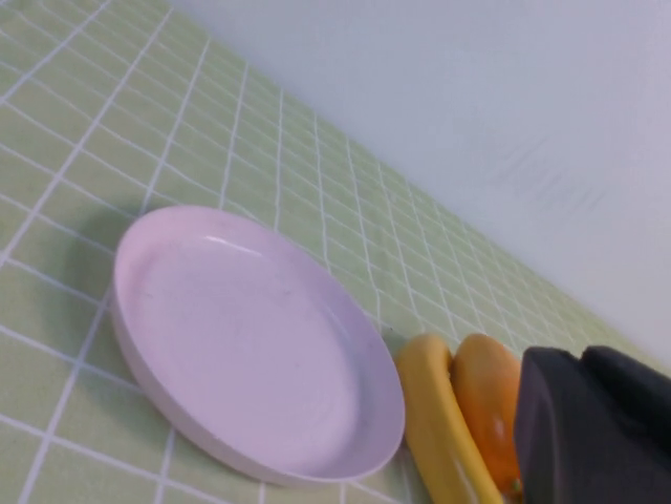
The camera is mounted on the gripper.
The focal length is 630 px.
I want to know how far the orange fruit near <484, 403> is from the camera.
374 millimeters
Please give distance of the banana near <435, 421> from the pink plate near <246, 340>.
115 millimeters
Which one is farther, camera-wise: the banana near <435, 421> or the spot at pixel <233, 204>?
the spot at pixel <233, 204>
Can you tell how far the pink plate near <246, 340> is from the camera?
354 millimeters
What is the distance between the camera and the spot at pixel <171, 149>?
463 millimeters
Quick one: the spot at pixel <326, 84> nearer the lens than the spot at pixel <45, 259>? (Y/N)
N
Can you measure the orange fruit near <484, 403> to the spot at pixel <381, 361>?
68 millimeters
Would you say the spot at pixel <212, 28> sits under 1500 millimeters away from the camera? (Y/N)
Y
